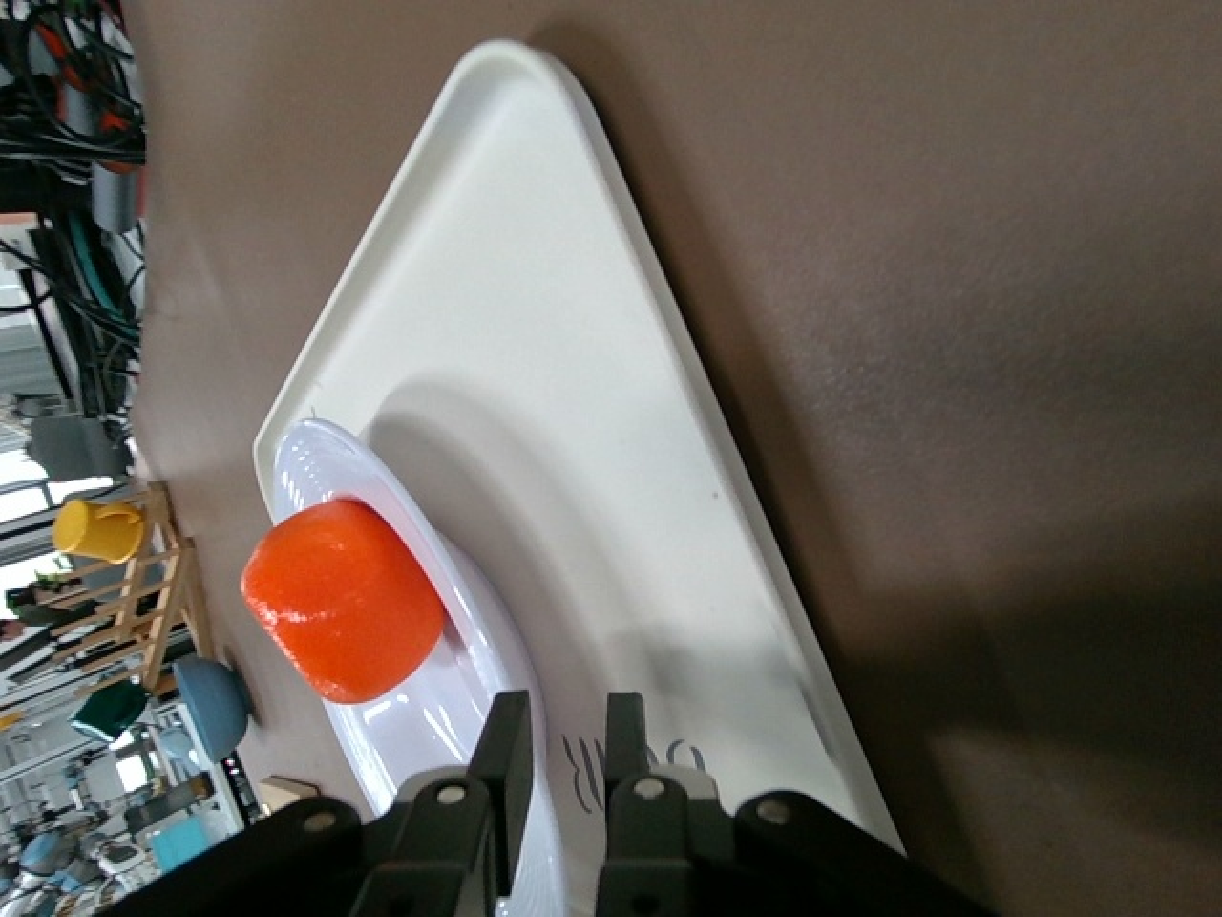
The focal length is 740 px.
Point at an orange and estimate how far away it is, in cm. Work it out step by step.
Location: (337, 587)
Opposite edges: (283, 522), (406, 676)
Span in the image = √((406 - 283)² + (676 - 522)²) = 197 px
True span ≈ 7.0 cm
Distance = focal length × true span / span in the image = 740 × 7.0 / 197 = 26.3 cm
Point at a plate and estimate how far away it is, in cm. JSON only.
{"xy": [422, 726], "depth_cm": 33.5}
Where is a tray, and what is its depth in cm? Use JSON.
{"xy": [499, 342], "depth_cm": 21.6}
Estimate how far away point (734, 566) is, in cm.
16.6
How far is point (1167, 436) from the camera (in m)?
0.10
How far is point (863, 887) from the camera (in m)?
0.09
